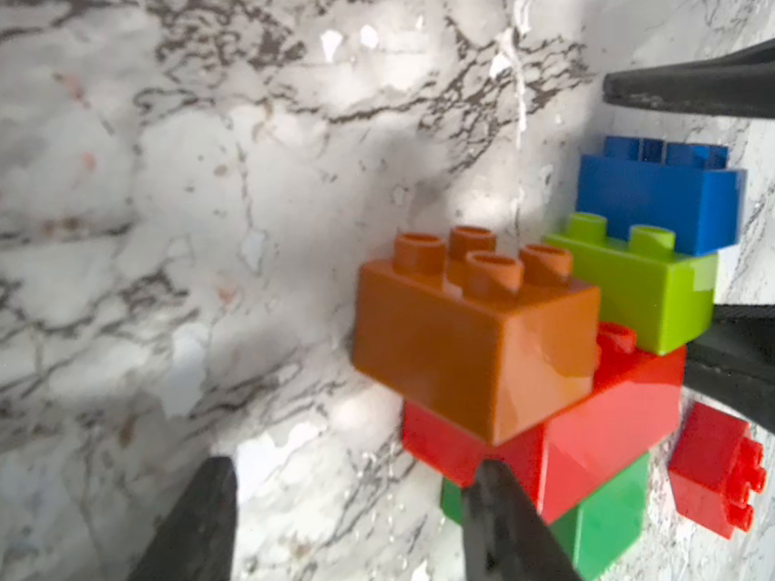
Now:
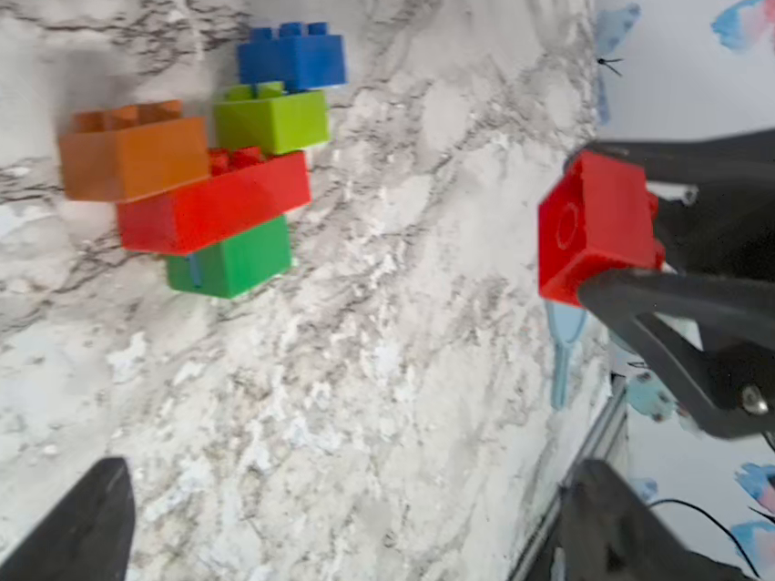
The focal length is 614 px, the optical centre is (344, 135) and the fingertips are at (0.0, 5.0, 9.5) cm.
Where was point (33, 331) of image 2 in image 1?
out of view
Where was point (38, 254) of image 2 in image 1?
[304, 497]
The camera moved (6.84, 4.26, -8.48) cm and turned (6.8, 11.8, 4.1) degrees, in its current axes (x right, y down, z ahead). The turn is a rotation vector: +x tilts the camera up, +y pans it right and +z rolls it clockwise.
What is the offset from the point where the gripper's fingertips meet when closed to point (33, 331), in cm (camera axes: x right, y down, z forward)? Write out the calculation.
In image 1: out of view, so can't triangulate
Estimated depth ≈ 18.4 cm
Right of the camera ≈ -9.4 cm
Down from the camera ≈ 5.5 cm
Offset = (right, down, depth) − fingertips = (-9.4, 5.5, 18.4) − (0.0, 5.0, 9.5) = (-9.4, 0.5, 8.9) cm
Is that point where the fingertips would close? no
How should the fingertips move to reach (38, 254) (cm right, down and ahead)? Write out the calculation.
In image 1: (304, 497)
Lens distortion: small
Corrected for the turn = (304, 497) rotated by (-6.8, -11.8, -4.1) degrees = (197, 625)
Disparity in y = 625 − 254 = 371 px
Pixels from centre = 625 − 135 = 490 px
Depth = (focal length × move down − pixels from centre × move ahead) / disparity = (614 × 4.26 − 490 × (-8.48)) / 371 = (2615.64 − (-4155.2)) / 371 = 6770.84 / 371 = 18.3 cm
Right of the camera ≈ -9.1 cm
Down from the camera ≈ 3.3 cm
Offset = (right, down, depth) − fingertips = (-9.1, 3.3, 18.3) − (0.0, 5.0, 9.5) = (-9.1, -1.7, 8.8) cm
Is that point where the fingertips would close? no
